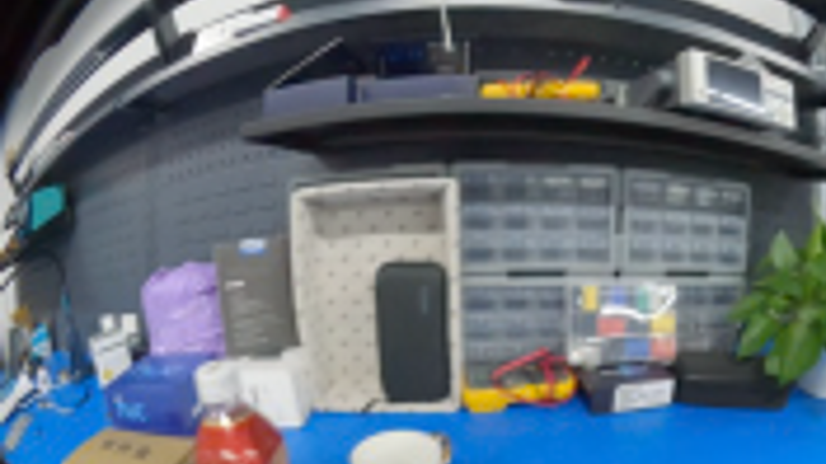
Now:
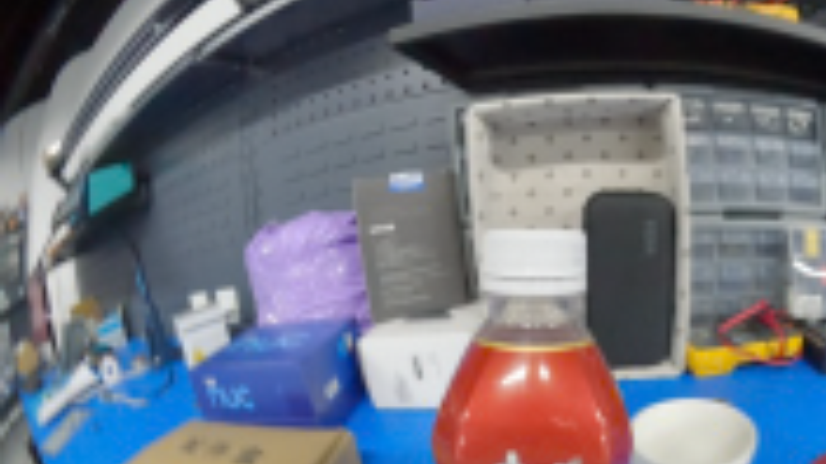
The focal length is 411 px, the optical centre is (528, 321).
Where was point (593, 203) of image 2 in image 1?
[382, 272]
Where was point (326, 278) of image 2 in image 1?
[197, 319]
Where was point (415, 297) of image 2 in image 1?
[258, 339]
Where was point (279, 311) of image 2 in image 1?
[165, 343]
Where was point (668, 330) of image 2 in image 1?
[446, 374]
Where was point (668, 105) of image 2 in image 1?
[446, 189]
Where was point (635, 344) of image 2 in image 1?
[417, 385]
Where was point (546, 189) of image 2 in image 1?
[356, 256]
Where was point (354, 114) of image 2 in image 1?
[231, 170]
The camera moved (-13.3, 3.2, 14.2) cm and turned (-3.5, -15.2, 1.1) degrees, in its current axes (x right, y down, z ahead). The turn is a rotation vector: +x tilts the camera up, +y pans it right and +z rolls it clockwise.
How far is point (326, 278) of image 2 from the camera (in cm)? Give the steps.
Same point in image 1: (197, 319)
Lens distortion: too large to triangulate
Depth by eye ≈ 52.9 cm
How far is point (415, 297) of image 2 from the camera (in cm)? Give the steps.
Same point in image 1: (258, 339)
Lens distortion: too large to triangulate
Depth by eye ≈ 53.4 cm
